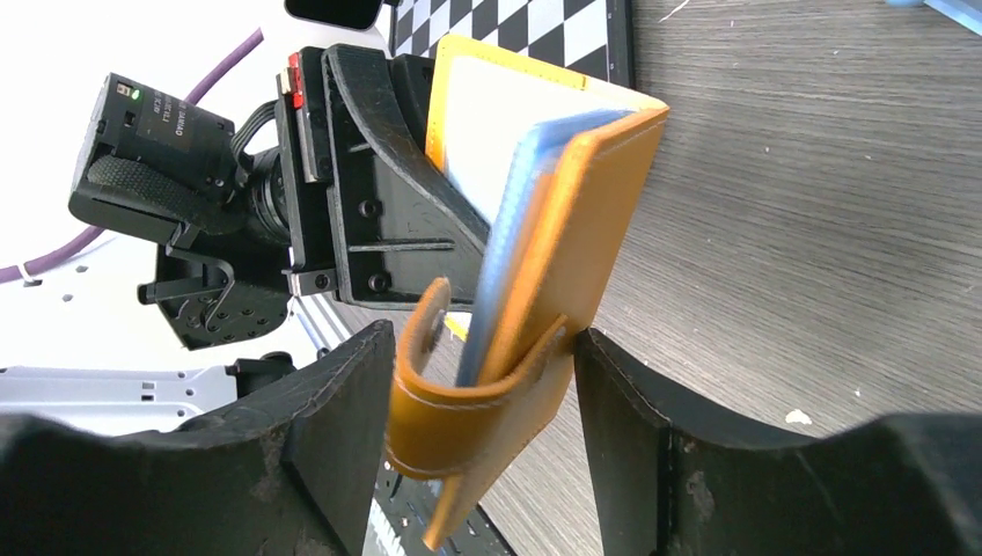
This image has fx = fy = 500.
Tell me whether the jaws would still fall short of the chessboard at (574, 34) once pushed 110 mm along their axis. Yes
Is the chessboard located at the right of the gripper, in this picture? Yes
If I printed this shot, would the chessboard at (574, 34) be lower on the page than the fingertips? No
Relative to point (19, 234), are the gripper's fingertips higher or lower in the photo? Lower
